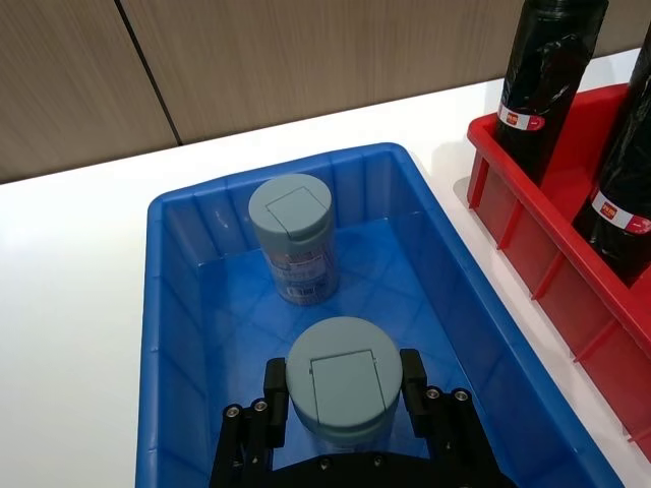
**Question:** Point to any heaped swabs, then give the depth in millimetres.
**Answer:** can't see any heaped swabs

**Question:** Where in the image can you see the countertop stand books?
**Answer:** countertop stand books not visible

